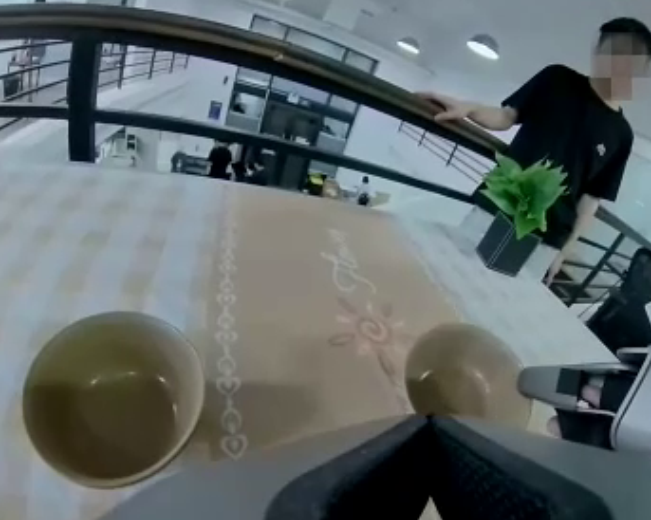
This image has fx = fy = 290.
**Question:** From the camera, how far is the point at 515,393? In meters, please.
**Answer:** 0.192 meters, roughly.

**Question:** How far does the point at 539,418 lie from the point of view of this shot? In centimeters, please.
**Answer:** The depth is 25.2 centimeters.

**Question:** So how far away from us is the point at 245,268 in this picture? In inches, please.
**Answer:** 14.4 inches, roughly.

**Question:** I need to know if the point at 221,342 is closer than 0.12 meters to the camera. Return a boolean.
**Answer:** False

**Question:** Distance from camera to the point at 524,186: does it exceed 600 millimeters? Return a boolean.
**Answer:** False

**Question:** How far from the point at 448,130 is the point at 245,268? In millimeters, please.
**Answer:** Somewhere around 683 millimeters.

